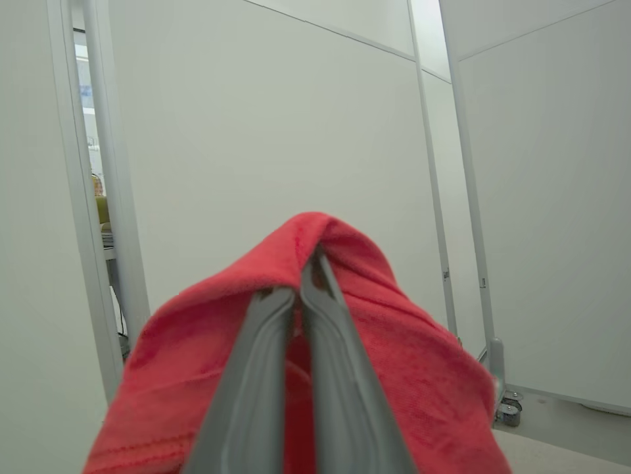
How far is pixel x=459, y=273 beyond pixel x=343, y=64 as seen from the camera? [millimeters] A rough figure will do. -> 268 mm
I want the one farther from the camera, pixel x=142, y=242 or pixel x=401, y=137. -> pixel x=401, y=137
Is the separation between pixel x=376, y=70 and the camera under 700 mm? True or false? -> false
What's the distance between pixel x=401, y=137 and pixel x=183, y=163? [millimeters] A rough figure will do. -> 729 mm
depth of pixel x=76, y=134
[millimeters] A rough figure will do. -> 475 mm
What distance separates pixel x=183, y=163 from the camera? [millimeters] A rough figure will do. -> 582 mm
